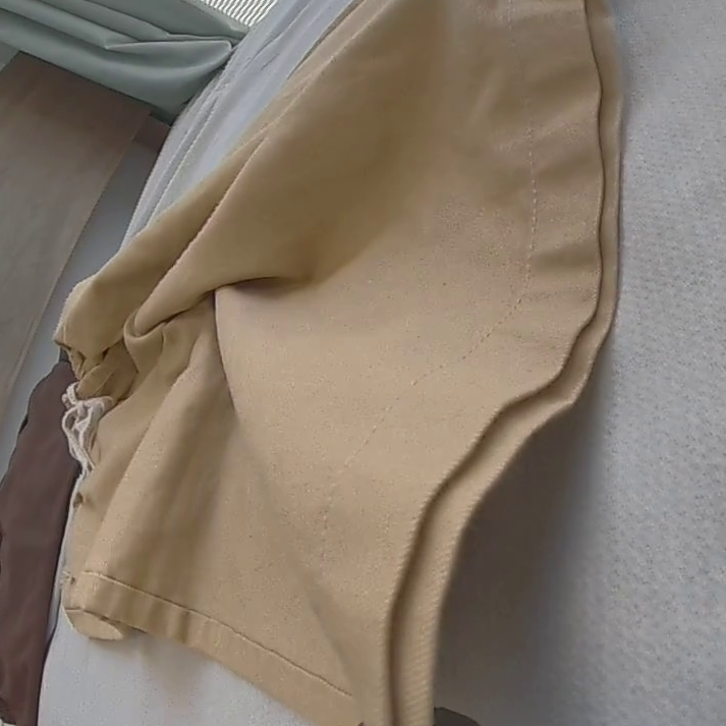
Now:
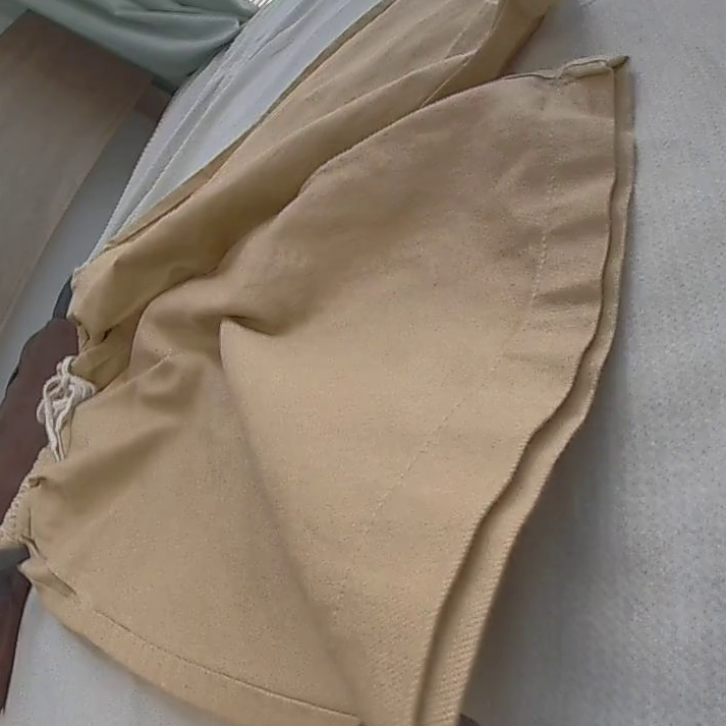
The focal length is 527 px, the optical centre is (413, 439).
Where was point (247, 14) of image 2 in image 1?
[241, 35]
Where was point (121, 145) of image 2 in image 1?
[123, 178]
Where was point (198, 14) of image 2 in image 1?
[190, 40]
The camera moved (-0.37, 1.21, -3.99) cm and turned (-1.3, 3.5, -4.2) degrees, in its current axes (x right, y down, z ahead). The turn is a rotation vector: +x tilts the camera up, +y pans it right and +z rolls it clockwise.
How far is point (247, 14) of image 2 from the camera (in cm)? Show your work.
In image 1: (241, 35)
Lens distortion: too large to triangulate
Depth ≈ 100.2 cm
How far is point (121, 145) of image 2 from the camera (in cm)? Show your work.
In image 1: (123, 178)
Lens distortion: too large to triangulate
Depth ≈ 107.2 cm
